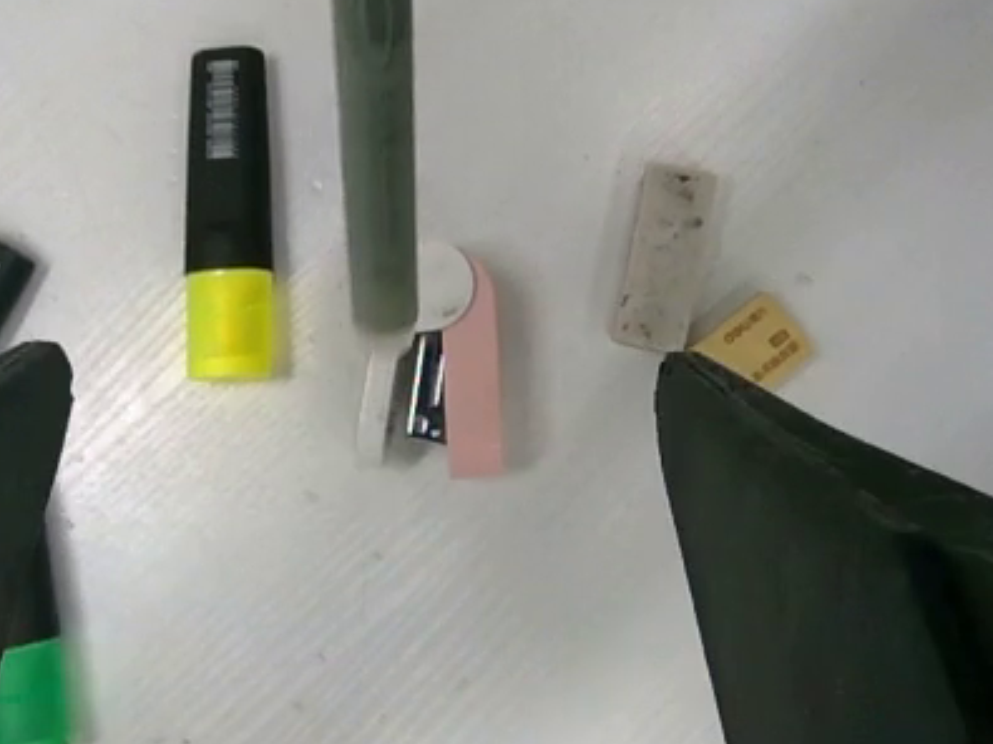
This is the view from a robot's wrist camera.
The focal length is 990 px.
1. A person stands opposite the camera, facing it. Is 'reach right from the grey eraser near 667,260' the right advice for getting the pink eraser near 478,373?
yes
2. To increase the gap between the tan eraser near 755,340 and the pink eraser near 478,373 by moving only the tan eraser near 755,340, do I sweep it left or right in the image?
right
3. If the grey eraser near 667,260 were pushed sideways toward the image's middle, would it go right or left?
left
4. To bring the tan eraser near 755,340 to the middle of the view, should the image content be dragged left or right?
left
